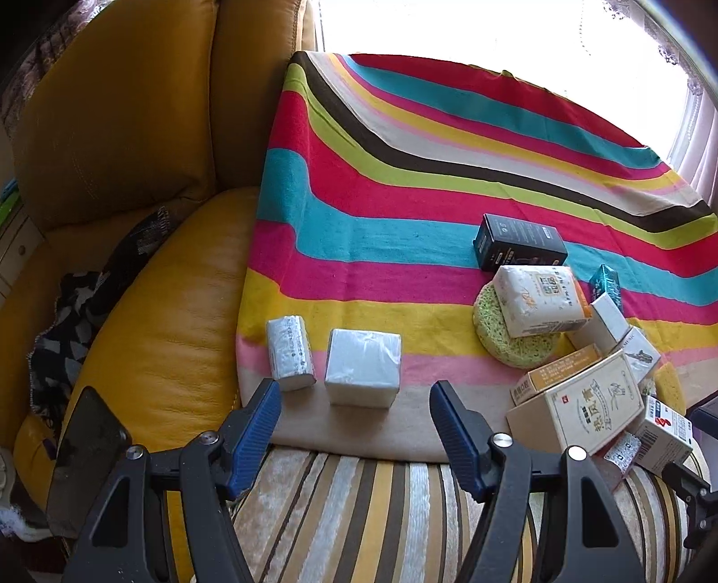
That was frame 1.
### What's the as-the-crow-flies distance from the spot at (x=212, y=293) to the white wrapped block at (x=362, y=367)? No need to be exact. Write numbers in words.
fourteen centimetres

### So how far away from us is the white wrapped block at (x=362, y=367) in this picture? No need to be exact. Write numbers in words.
fourteen centimetres

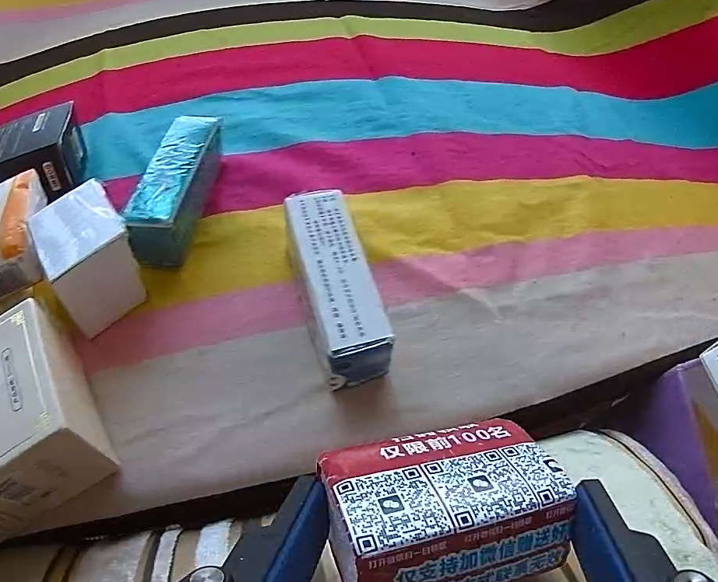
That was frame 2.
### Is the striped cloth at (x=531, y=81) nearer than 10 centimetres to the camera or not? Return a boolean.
false

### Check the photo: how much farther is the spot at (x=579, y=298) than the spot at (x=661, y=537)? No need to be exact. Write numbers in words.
ten centimetres

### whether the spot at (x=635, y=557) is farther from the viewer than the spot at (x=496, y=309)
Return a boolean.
false

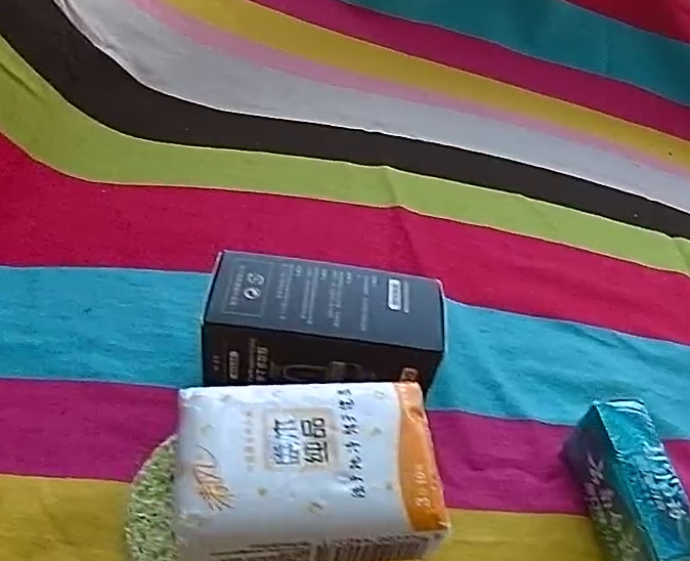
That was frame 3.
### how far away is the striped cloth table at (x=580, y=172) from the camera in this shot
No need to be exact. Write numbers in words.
forty-two centimetres

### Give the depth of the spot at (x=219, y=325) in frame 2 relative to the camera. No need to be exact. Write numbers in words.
nineteen centimetres

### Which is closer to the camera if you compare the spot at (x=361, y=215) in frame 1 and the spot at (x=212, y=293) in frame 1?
the spot at (x=212, y=293) in frame 1

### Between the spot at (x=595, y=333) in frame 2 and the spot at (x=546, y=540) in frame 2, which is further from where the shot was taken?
the spot at (x=595, y=333) in frame 2

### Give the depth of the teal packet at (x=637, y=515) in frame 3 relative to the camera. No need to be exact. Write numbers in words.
eighteen centimetres

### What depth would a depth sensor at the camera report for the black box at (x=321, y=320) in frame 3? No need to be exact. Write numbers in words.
twenty-one centimetres

